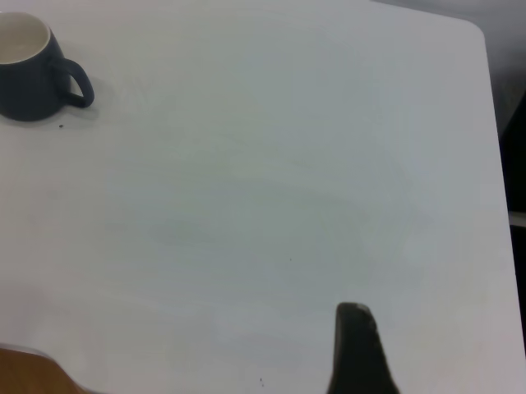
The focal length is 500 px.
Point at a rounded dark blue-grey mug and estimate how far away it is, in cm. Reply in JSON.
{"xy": [35, 71], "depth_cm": 51.0}
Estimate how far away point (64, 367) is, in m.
0.440
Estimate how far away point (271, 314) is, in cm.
48.2
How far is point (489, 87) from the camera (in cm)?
67.1
